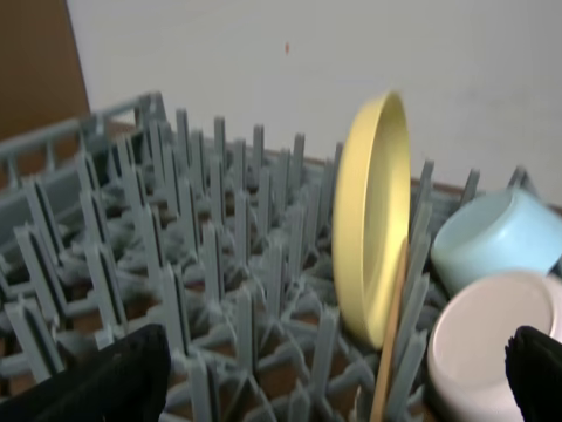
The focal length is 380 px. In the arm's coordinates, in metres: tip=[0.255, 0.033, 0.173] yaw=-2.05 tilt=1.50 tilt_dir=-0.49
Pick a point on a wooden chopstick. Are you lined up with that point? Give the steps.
Wooden chopstick: at (389, 334)
Where the gripper would land if lowered vertically: below the image
Error right in the image ≈ 0.056 m
Error up in the image ≈ 0.125 m
Image right, in the arm's axes = (cos(yaw), sin(yaw)) = (cos(-2.05), sin(-2.05)) = (-0.461, -0.887)
Image up, in the arm's axes = (-sin(yaw), cos(yaw)) = (0.887, -0.461)
Move = error right × image right + error up × image up = 0.056 × (-0.461, -0.887) + 0.125 × (0.887, -0.461) = (0.085, -0.107) m
New position = tip + move = (0.255, 0.033) + (0.085, -0.107) = (0.340, -0.074) m
Length of the move = √(0.085² + (-0.107)²) = 0.137 m
Lined up (within 0.02 m)? 0.137 ≥ 0.02, so no
